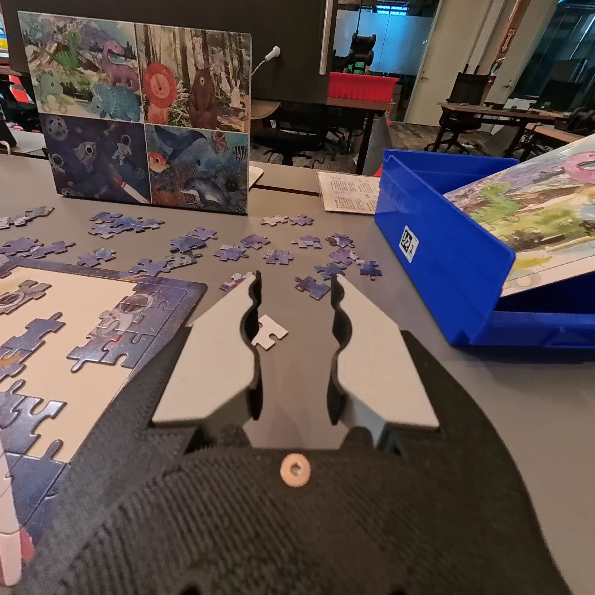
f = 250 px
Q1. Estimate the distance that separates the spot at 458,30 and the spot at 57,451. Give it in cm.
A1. approx. 734.6 centimetres

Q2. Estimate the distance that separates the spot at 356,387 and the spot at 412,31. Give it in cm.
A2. approx. 727.8 centimetres

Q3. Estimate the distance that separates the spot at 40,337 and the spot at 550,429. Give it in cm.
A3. approx. 40.0 centimetres

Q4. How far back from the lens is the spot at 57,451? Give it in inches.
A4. approx. 5.8 inches

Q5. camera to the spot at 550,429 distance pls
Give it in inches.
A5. approx. 7.1 inches

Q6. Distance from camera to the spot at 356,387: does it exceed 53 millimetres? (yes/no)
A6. yes

